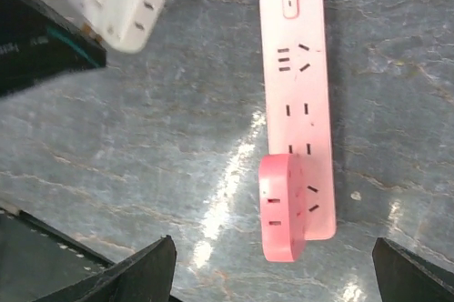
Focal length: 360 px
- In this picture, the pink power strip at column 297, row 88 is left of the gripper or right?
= right
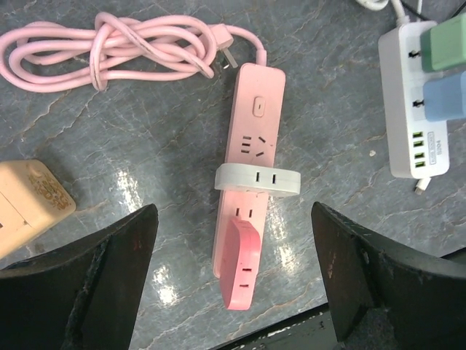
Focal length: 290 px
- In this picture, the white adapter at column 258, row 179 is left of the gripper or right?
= right
